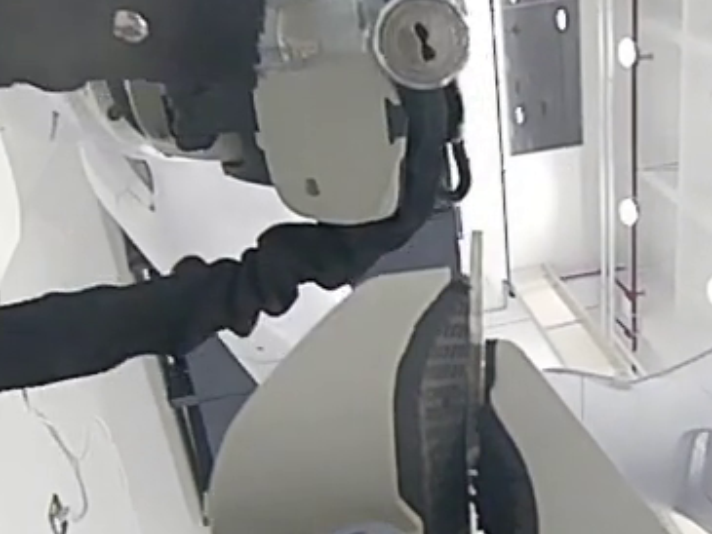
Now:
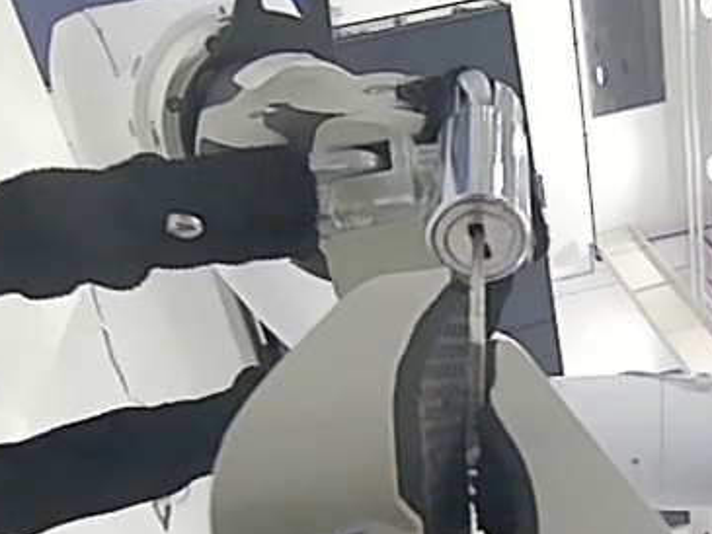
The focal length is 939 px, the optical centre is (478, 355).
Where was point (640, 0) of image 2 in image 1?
[561, 46]
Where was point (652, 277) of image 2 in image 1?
[563, 315]
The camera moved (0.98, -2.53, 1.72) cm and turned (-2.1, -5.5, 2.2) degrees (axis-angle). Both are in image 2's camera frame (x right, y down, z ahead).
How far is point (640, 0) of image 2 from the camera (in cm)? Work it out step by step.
In image 1: (561, 46)
Lens distortion: small
Without the rotation = (561, 46) rotated by (2.1, 5.5, -2.2) degrees = (642, -2)
Shift in x = 642 − 640 = 2 px, too small to triangulate
Depth ≈ 645.0 cm
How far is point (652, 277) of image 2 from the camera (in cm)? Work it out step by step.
In image 1: (563, 315)
Lens distortion: small
Without the rotation = (563, 315) rotated by (2.1, 5.5, -2.2) degrees = (653, 275)
Shift in y = 275 − 277 = -2 px, too small to triangulate
Depth ≈ 675.4 cm
